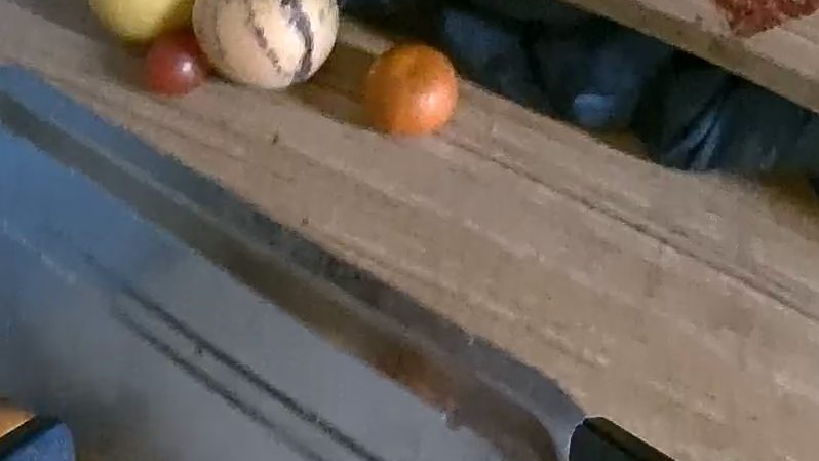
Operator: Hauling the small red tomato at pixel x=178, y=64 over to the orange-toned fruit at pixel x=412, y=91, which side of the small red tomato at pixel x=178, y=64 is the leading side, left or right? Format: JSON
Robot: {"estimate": "right"}
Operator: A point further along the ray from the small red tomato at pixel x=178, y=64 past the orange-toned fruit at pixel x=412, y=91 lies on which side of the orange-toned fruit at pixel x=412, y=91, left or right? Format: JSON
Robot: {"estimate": "right"}
